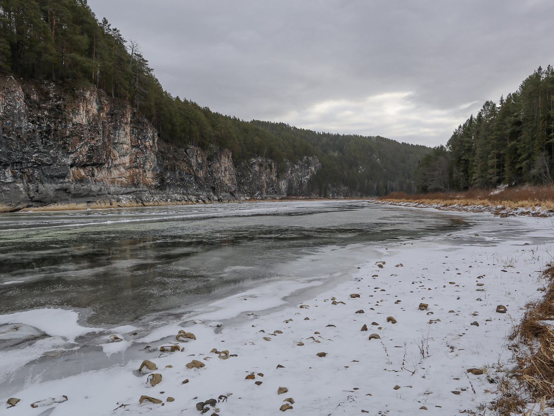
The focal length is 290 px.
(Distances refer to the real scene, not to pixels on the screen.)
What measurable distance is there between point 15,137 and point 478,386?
54.5 metres

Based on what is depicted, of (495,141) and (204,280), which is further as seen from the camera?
(495,141)

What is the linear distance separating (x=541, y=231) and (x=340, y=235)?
403 inches

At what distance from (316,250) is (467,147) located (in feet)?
259

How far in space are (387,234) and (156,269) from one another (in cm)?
1313

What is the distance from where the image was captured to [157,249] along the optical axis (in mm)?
12454

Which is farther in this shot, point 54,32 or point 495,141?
point 495,141

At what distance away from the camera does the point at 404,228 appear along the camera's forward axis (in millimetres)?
19882

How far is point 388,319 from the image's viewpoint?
494cm

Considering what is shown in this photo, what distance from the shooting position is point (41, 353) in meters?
4.03

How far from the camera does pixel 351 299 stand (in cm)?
617

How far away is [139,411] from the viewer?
2789 mm

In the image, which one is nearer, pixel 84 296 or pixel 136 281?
pixel 84 296

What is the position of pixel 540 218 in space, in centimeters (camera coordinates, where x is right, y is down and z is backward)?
(1914, 75, -2194)

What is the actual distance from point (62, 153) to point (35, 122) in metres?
5.52

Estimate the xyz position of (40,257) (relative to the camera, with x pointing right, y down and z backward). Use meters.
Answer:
(-9.11, 1.90, -10.51)

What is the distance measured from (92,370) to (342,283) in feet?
18.4

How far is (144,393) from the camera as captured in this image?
3091mm

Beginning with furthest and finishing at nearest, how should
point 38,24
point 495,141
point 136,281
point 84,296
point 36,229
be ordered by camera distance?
point 495,141 > point 38,24 > point 36,229 > point 136,281 > point 84,296

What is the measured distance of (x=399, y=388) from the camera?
3.07 m

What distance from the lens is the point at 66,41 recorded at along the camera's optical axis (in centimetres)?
4798

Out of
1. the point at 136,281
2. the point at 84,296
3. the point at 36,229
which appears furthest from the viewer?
the point at 36,229

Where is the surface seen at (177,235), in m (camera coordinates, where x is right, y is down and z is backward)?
(-5.98, 1.67, -16.70)
